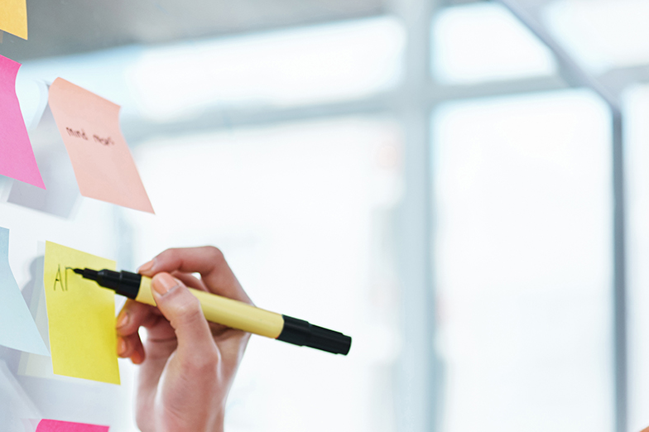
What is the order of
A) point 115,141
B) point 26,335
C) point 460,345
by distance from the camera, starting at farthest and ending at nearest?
1. point 460,345
2. point 115,141
3. point 26,335

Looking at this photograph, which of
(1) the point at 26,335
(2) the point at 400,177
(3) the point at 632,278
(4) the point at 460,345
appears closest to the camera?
(1) the point at 26,335

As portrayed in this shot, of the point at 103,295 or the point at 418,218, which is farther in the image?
the point at 418,218

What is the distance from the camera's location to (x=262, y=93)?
0.81 m

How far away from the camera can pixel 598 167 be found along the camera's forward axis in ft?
5.24

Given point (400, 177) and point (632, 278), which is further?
point (632, 278)

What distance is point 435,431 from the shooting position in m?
1.26

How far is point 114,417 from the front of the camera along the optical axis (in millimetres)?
560

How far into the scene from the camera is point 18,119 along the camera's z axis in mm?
457

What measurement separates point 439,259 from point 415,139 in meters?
0.19

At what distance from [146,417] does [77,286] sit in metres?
0.12

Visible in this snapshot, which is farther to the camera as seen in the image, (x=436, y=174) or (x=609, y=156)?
(x=609, y=156)

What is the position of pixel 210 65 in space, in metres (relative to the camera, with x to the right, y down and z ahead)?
(-0.10, -0.13, 0.75)

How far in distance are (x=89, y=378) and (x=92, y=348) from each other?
0.02 metres

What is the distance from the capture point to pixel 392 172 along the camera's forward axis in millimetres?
1149

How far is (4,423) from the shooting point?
1.46 feet

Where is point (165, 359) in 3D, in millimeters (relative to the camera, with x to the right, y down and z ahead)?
(-104, 94, 572)

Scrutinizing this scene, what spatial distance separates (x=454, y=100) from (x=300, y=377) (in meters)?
0.69

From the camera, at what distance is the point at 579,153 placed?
1.55 meters

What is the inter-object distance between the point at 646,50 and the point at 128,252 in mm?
1759

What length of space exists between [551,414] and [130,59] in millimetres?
1098

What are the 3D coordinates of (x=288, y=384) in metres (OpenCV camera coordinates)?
(-0.03, 0.15, 0.79)

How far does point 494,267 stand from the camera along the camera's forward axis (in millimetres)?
1434
